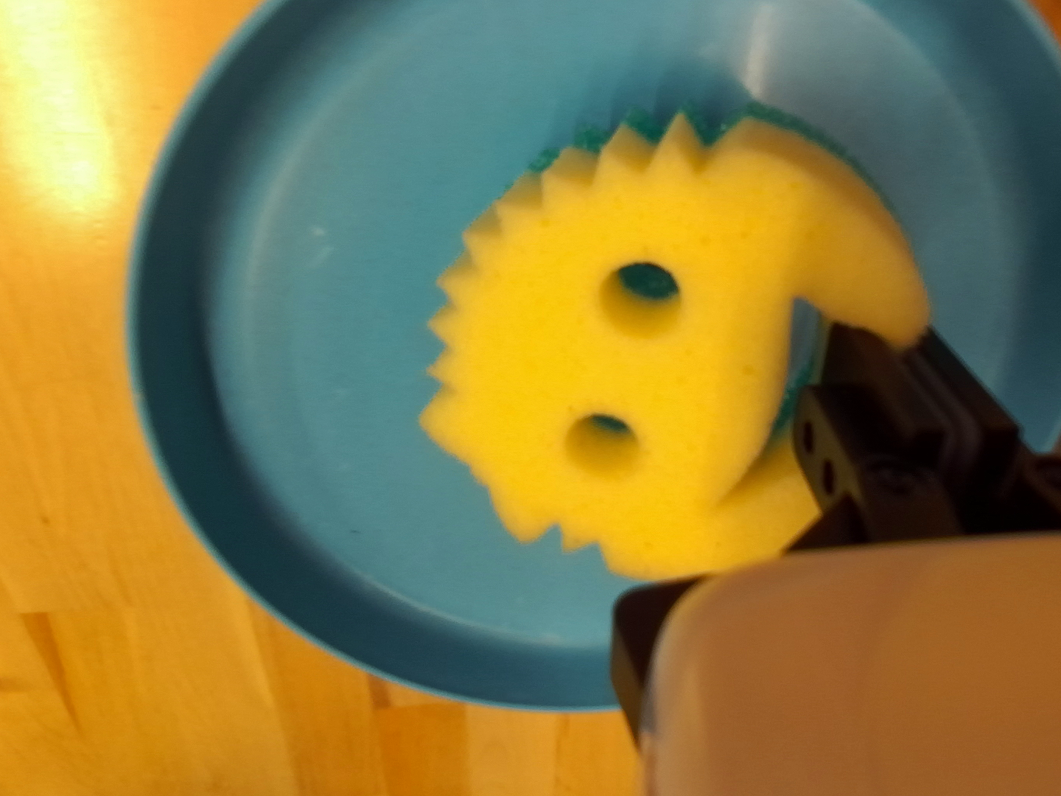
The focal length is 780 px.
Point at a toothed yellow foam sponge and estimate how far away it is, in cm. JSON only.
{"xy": [645, 255], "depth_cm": 13.9}
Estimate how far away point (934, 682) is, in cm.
6.5
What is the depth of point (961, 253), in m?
0.216
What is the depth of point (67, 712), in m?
0.276
